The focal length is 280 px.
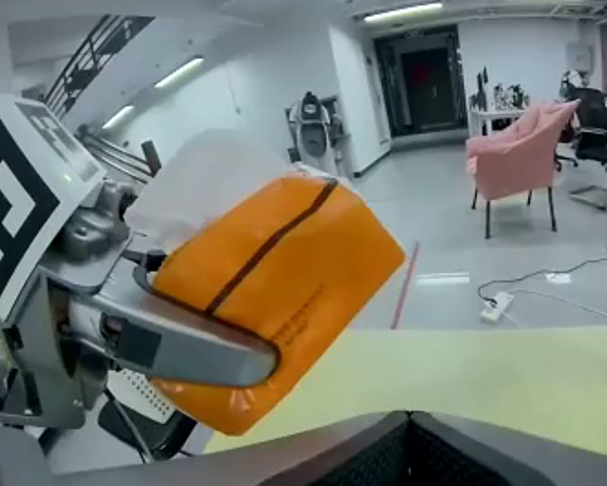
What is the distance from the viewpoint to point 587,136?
4.457 feet

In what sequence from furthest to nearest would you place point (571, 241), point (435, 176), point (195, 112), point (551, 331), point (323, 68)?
point (195, 112) → point (323, 68) → point (435, 176) → point (571, 241) → point (551, 331)

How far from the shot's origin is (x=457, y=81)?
4543 millimetres

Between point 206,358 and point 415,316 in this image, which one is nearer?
point 206,358

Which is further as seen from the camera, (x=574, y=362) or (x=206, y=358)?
(x=574, y=362)

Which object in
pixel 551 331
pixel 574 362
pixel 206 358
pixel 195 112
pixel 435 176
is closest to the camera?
pixel 206 358

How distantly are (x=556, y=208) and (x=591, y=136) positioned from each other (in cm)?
67.9

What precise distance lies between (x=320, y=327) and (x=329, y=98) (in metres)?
4.46

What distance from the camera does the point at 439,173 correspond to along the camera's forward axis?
10.761ft

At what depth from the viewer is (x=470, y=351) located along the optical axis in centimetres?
43.6

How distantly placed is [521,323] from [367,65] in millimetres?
5589

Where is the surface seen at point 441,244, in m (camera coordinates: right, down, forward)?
(0.893, -0.001, 1.682)

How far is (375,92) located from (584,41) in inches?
163.27

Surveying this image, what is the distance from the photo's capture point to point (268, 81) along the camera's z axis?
4.39 m

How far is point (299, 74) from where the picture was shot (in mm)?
4117

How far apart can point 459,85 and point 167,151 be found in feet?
19.50

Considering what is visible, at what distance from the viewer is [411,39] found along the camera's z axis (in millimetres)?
4681

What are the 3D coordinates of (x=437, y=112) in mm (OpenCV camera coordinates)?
(2524, -2768, 5014)

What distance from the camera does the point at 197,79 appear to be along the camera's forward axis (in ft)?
16.26

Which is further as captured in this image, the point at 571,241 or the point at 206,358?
the point at 571,241

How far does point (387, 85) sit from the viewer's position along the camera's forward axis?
17.256 feet

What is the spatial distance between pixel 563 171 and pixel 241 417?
368.9 centimetres

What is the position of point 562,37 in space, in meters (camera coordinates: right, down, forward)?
(4.071, -3.978, 2.956)
